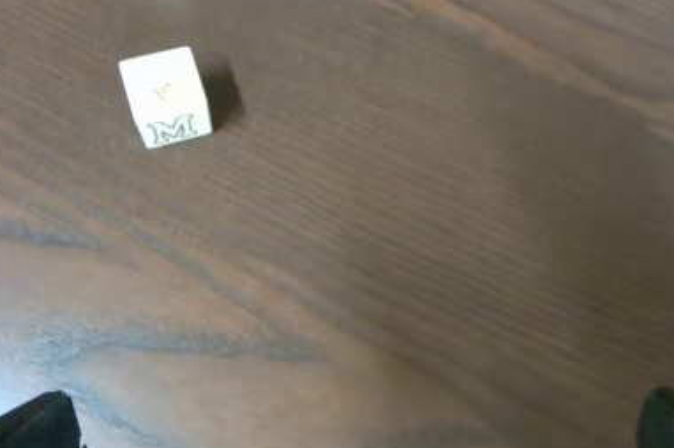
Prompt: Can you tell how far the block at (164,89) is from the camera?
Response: The block at (164,89) sits about 239 millimetres away.

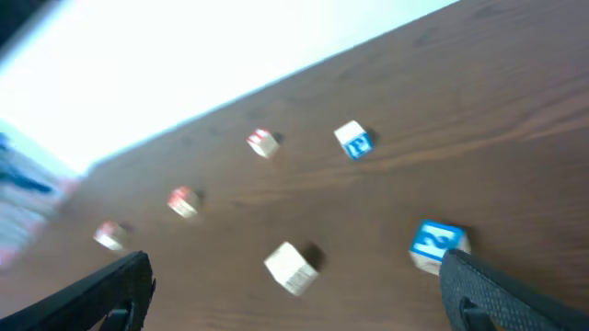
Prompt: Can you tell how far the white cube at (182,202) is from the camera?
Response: The white cube at (182,202) sits about 453 millimetres away.

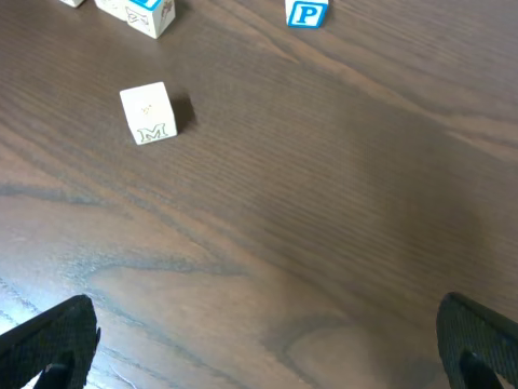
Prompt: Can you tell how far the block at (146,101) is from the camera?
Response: The block at (146,101) sits about 239 millimetres away.

